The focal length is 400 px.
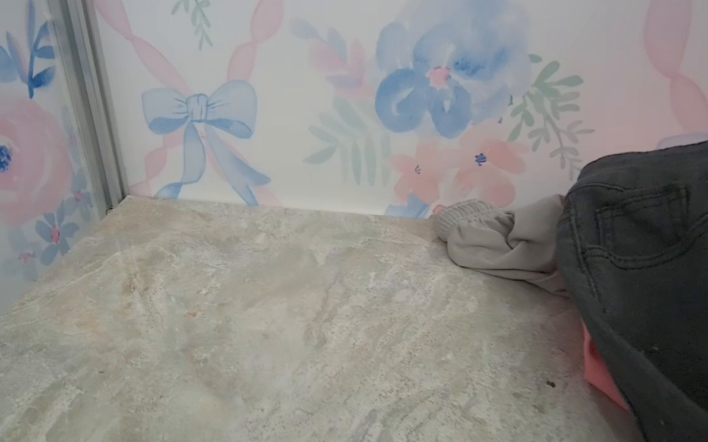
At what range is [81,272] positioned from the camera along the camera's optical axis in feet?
1.054

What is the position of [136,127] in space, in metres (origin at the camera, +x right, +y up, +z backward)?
(-0.274, 0.110, -0.468)

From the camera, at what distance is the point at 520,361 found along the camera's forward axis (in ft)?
1.000

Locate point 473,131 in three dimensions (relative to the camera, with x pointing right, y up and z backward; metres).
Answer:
(0.123, 0.089, -0.485)

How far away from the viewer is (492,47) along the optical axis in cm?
45.4

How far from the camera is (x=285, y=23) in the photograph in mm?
434

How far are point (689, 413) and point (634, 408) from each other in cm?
4.2

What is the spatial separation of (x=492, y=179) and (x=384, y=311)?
0.245 m

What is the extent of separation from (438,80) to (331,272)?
228mm

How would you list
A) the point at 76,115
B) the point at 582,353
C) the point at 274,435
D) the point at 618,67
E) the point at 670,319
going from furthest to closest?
1. the point at 618,67
2. the point at 76,115
3. the point at 582,353
4. the point at 670,319
5. the point at 274,435

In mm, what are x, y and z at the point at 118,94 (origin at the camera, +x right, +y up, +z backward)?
(-287, 144, -452)

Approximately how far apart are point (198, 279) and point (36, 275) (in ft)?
0.669

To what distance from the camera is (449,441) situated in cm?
23.8

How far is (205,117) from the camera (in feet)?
1.530

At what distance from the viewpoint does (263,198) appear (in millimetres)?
508

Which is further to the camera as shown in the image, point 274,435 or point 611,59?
point 611,59

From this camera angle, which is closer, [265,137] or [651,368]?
[651,368]

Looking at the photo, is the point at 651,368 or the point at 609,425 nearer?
the point at 651,368

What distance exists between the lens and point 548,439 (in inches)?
9.89

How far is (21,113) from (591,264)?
500 mm

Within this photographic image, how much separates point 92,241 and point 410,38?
38.0 centimetres

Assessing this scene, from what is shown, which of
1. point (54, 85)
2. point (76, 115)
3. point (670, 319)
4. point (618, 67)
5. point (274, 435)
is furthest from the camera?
point (618, 67)

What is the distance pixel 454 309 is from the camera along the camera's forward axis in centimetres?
34.6
